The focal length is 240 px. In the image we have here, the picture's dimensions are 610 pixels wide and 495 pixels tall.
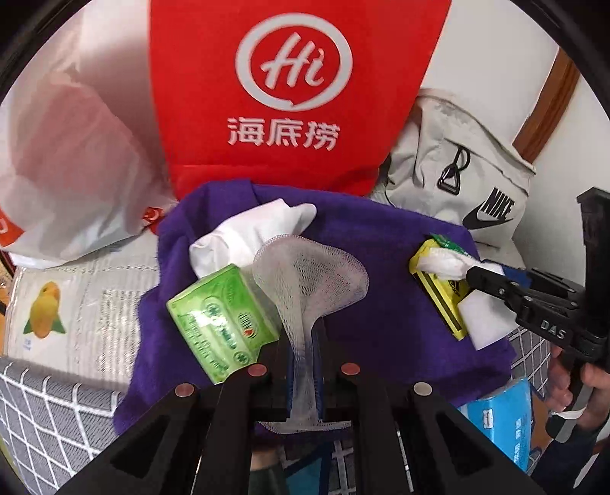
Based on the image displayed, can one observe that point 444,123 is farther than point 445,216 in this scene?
No

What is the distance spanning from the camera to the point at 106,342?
0.142 metres

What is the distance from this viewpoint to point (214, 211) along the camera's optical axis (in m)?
0.201

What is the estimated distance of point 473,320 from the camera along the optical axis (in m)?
0.160

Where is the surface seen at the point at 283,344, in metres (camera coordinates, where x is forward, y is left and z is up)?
(0.094, 0.007, -0.033)

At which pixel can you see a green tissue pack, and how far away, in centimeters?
(217,324), 12.8 centimeters

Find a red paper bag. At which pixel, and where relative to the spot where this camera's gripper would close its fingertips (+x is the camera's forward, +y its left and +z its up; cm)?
(294, 95), offset (1.7, 0.5, 16.7)

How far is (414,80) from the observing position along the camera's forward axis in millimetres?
137

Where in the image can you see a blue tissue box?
[503,419]

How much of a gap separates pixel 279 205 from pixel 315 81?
10.5 cm

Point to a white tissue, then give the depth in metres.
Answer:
(248,232), 0.167 metres

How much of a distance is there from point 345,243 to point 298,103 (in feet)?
0.470

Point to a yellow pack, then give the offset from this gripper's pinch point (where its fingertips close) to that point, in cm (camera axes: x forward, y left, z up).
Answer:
[439, 293], offset (7.4, -13.9, 0.6)

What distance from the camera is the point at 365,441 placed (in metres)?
0.046

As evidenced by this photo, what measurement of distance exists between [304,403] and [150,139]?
0.259 m

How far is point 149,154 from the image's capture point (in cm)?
18.3

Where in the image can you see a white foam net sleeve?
(309, 267)

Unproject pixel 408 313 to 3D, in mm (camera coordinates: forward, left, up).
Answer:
(210, -106, -48)

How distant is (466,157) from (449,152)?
0.025 meters

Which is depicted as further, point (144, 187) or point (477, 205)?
point (477, 205)

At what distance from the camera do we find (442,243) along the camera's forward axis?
21.6 centimetres

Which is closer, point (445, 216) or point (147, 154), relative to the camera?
point (147, 154)

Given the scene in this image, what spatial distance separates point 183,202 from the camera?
0.588ft
